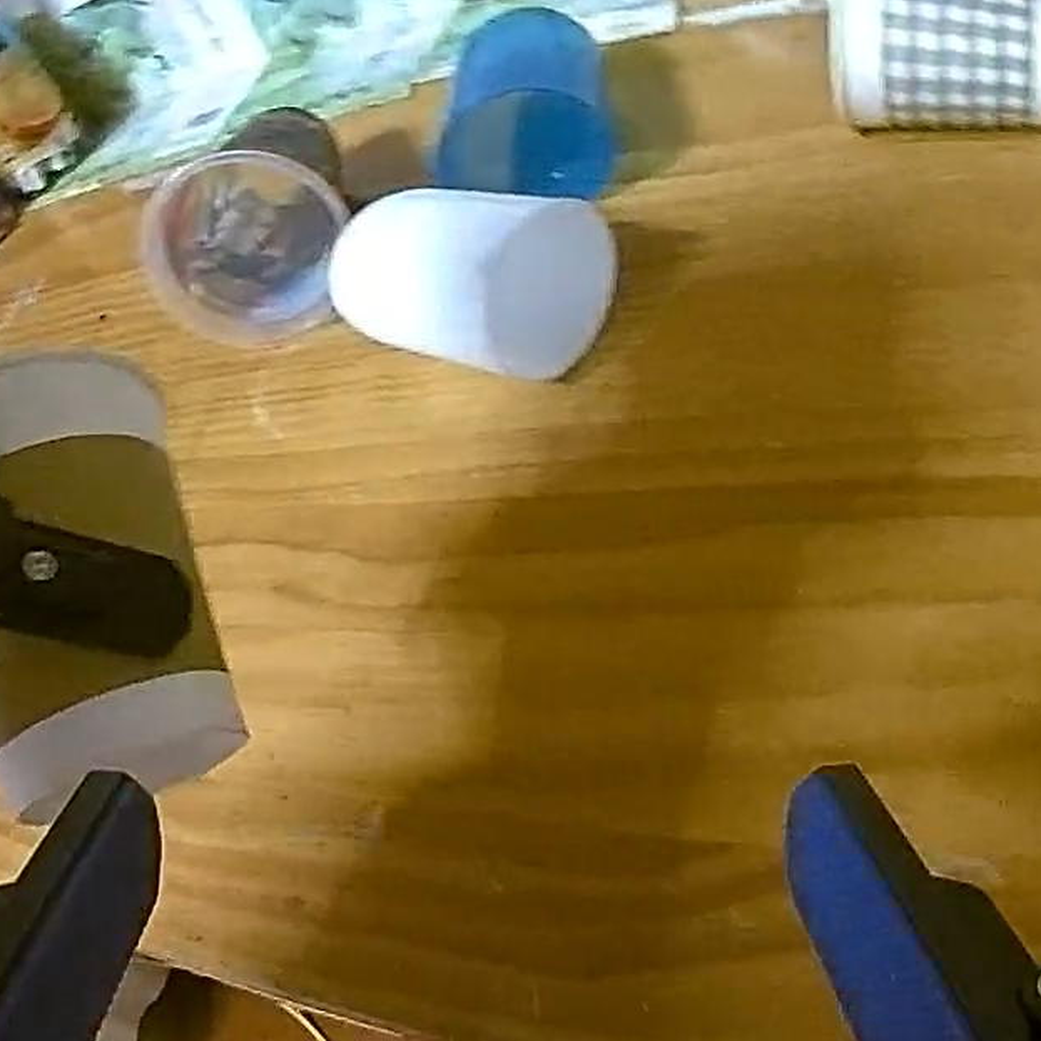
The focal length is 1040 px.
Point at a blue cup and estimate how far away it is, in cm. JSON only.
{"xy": [530, 126], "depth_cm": 38.0}
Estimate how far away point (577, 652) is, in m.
0.284
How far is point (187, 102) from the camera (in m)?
0.678
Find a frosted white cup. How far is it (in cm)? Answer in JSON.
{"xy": [465, 276], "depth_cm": 32.0}
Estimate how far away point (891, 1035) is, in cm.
8.2
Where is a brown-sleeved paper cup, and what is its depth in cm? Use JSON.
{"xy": [76, 426], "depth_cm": 18.7}
